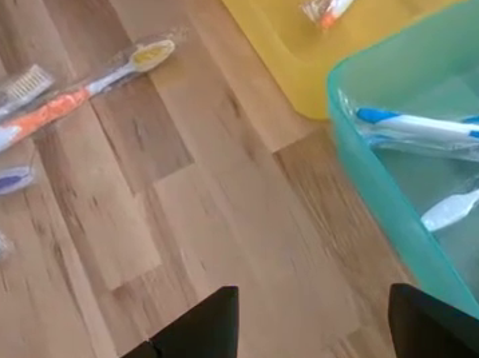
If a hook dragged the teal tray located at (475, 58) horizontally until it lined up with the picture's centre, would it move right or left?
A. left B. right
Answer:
A. left
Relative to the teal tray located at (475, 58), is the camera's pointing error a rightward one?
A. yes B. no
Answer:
B. no
